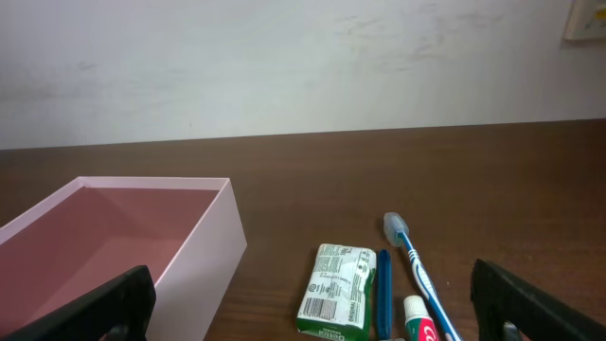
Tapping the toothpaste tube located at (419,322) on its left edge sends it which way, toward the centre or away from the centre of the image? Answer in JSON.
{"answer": "away from the centre"}
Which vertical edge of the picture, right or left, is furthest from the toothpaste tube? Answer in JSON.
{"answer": "left"}
